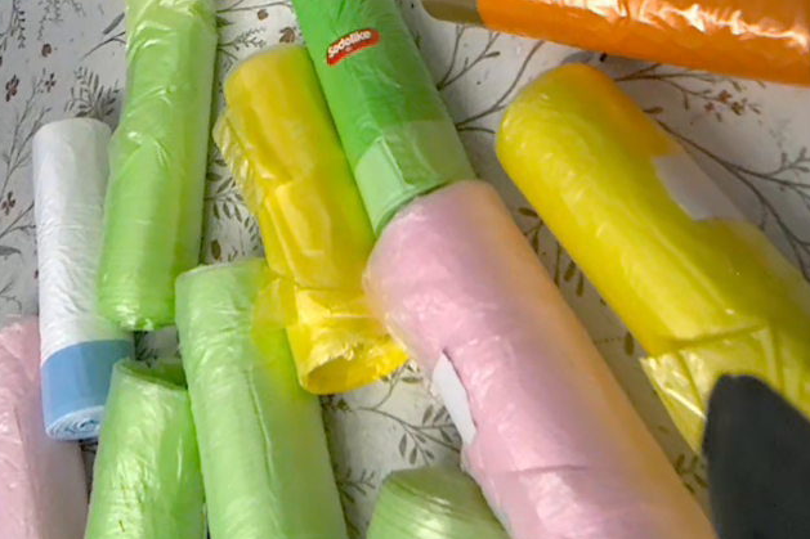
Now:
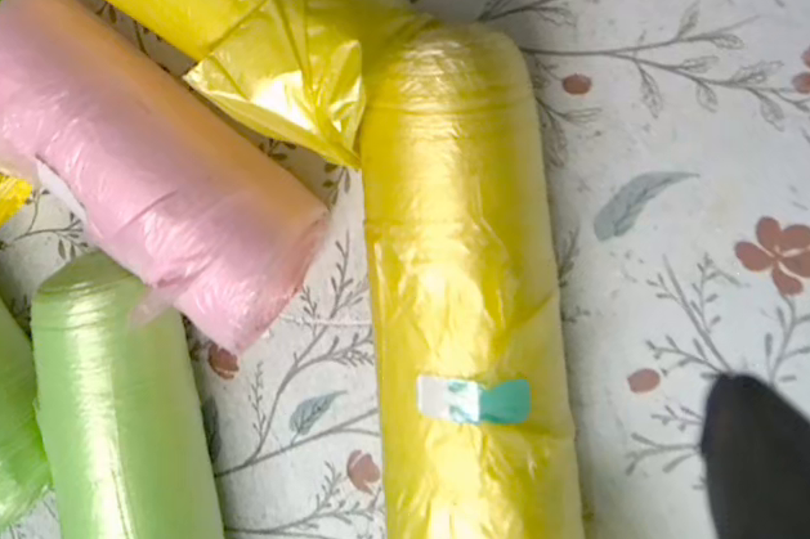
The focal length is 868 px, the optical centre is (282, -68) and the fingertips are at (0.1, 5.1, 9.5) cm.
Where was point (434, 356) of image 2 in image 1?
out of view
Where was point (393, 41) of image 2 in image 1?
out of view
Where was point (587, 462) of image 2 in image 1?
out of view
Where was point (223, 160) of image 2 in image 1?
[638, 460]
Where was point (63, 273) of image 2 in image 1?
[417, 475]
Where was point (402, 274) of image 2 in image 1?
out of view
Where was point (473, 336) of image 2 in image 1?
out of view
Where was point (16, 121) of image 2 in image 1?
[434, 307]
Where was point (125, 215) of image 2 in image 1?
[523, 461]
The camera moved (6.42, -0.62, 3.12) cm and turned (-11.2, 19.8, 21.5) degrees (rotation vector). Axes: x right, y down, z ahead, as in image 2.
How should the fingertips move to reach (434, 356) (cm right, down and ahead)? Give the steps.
Same point in image 1: out of view, so can't triangulate
Depth by eye ≈ 22.4 cm
Right of the camera ≈ 4.0 cm
Down from the camera ≈ 10.2 cm
From the fingertips = (right, down, depth) − fingertips = (4.0, 10.2, 22.4) − (0.1, 5.1, 9.5) = (3.9, 5.1, 12.9) cm
Would closing now pinch that exact spot? no
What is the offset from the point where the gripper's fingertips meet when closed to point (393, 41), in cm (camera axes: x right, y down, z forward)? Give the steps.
Same point in image 1: out of view, so can't triangulate
Depth by eye ≈ 23.7 cm
Right of the camera ≈ 3.0 cm
Down from the camera ≈ 2.8 cm
From the fingertips = (right, down, depth) − fingertips = (3.0, 2.8, 23.7) − (0.1, 5.1, 9.5) = (2.9, -2.3, 14.2) cm
Would closing now pinch that exact spot? no
